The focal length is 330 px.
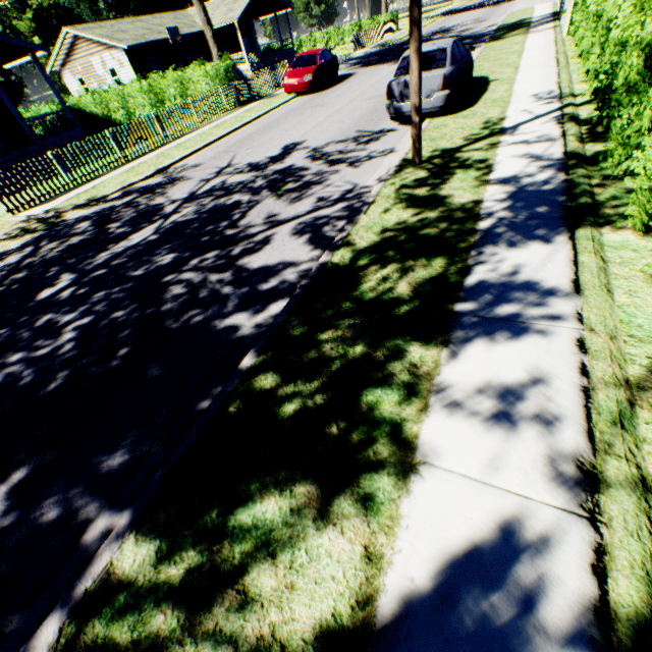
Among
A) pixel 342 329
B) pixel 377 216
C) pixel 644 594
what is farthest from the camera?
pixel 377 216

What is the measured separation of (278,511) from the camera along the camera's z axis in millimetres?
2504

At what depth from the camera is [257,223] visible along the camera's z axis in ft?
22.2

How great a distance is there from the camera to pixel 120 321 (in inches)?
201

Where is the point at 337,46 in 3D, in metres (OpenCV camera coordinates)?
(1.52, -36.38, 42.41)

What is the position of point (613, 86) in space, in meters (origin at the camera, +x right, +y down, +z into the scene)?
(5.25, -4.37, 5.94)

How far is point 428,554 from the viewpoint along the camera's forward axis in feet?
7.00

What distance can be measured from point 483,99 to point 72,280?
11895 millimetres

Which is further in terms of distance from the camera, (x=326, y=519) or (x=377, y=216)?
(x=377, y=216)

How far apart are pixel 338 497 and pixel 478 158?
22.9 ft

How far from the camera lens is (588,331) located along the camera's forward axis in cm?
312

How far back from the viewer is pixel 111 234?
7.98 m

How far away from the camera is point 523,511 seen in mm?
2199

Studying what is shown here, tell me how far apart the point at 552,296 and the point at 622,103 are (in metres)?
4.05

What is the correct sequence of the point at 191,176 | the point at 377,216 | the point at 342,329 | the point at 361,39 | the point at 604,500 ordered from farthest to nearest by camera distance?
the point at 361,39, the point at 191,176, the point at 377,216, the point at 342,329, the point at 604,500

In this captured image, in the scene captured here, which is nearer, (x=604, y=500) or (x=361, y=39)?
(x=604, y=500)

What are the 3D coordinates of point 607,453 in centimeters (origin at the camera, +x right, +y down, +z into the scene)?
(202, 92, 234)

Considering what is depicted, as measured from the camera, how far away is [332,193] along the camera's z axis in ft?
23.5

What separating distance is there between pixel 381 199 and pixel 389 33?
4429 cm

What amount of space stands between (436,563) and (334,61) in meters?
24.3

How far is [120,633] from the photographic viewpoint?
2154 mm

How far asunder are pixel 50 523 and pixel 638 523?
456cm

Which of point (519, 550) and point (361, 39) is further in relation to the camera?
point (361, 39)
